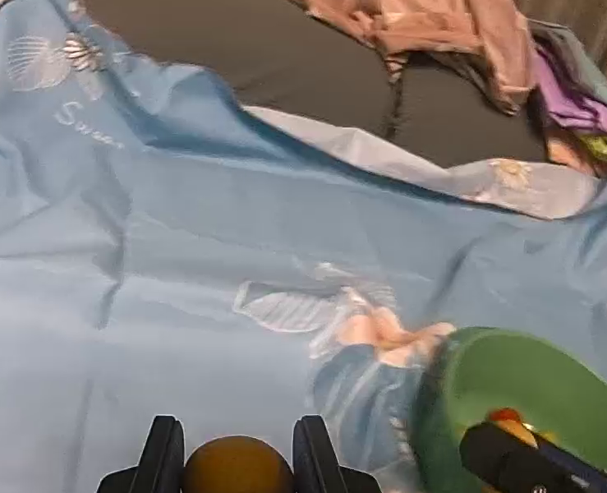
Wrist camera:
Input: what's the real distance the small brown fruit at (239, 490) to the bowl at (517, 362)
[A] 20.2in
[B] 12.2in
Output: B
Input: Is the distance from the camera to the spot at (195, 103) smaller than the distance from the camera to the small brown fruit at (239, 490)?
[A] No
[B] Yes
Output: A
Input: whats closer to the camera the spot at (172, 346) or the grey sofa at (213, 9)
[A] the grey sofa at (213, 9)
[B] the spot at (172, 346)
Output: B
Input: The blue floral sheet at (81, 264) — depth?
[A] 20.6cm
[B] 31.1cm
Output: B
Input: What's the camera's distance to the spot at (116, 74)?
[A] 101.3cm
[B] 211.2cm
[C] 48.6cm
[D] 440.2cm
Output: C
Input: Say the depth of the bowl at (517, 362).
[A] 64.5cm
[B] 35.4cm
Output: B
